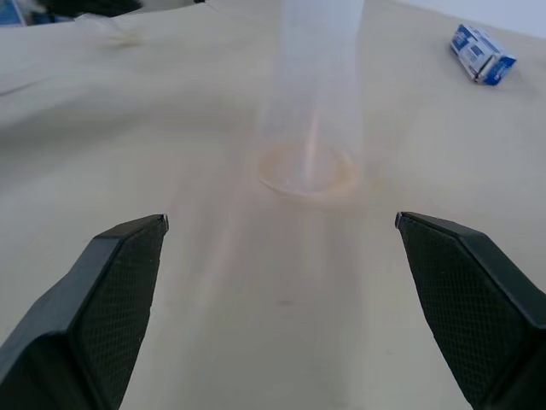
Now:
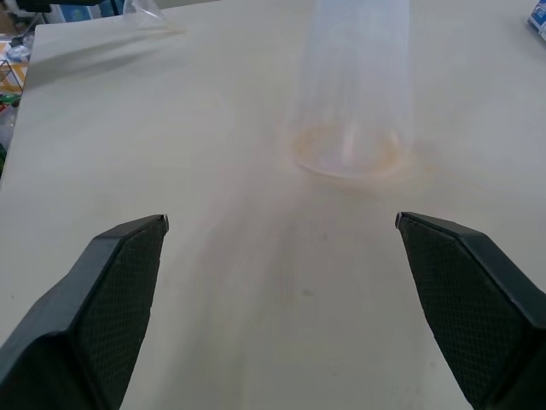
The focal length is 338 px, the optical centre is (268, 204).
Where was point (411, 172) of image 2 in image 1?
[362, 188]
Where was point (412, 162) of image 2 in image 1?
[362, 180]
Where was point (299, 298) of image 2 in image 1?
[277, 306]
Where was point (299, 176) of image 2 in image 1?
[267, 195]
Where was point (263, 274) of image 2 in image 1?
[245, 287]
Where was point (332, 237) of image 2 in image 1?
[300, 250]
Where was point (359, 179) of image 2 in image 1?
[319, 197]
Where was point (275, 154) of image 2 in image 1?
[244, 174]
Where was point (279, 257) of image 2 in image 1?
[257, 271]
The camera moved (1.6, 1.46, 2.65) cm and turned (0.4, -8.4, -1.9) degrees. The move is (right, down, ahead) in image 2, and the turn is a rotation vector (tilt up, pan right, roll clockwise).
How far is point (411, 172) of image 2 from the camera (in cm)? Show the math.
Match in image 1: (362, 188)
Lens distortion: small
Without the rotation = (362, 188) rotated by (-0.4, 8.4, 1.9) degrees = (419, 194)
Shift in y = 194 - 172 = 22 px
Pixels from centre = 194 - 204 = -10 px
Depth = (focal length × move down - pixels from centre × move ahead) / shift = (338 × 1.46 - (-10) × 2.65) / 22 = (493.48 - (-26.5)) / 22 = 519.98 / 22 = 23.6 cm
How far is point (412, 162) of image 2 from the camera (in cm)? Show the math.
Match in image 1: (362, 180)
Lens distortion: small
Without the rotation = (362, 180) rotated by (-0.4, 8.4, 1.9) degrees = (419, 185)
Shift in y = 185 - 162 = 23 px
Pixels from centre = 185 - 204 = -19 px
Depth = (focal length × move down - pixels from centre × move ahead) / shift = (338 × 1.46 - (-19) × 2.65) / 23 = (493.48 - (-50.35)) / 23 = 543.83 / 23 = 23.6 cm
